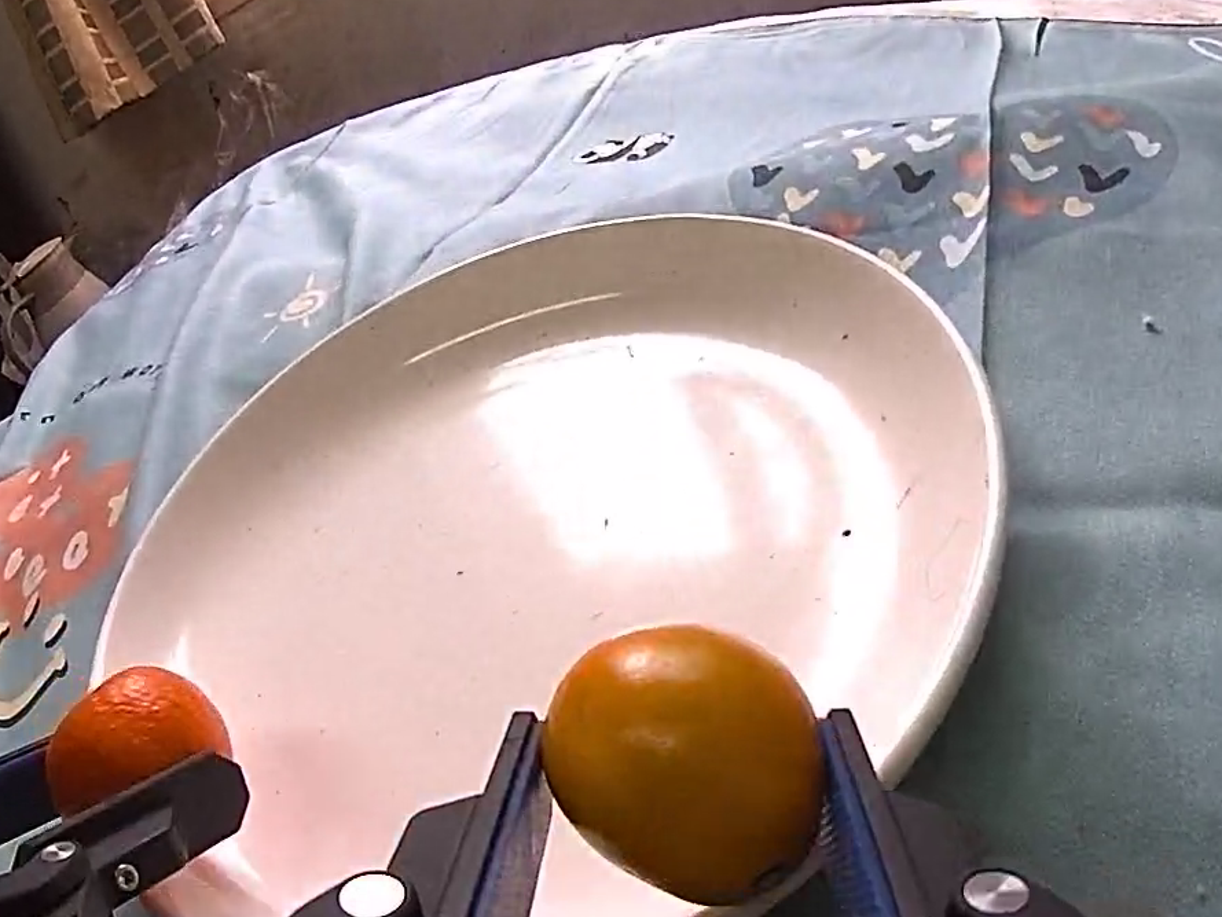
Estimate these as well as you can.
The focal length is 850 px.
Q1. Teleop here, how wide is the smooth orange fruit seen at (681, 744) so I can set the jaws? Tell me briefly.
A1. 4cm or so.

Q2. How far is the white plate seen at (589, 435) from where the picture was taken? Tell me briefly.
A2. It's 25cm away.

Q3. distance from camera to the smooth orange fruit seen at (681, 744)? Tell me briefly.
A3. Around 10cm.

Q4. I'd like to know the distance between the white plate seen at (589, 435) and the smooth orange fruit seen at (681, 744). Tell me briefly.
A4. roughly 16cm

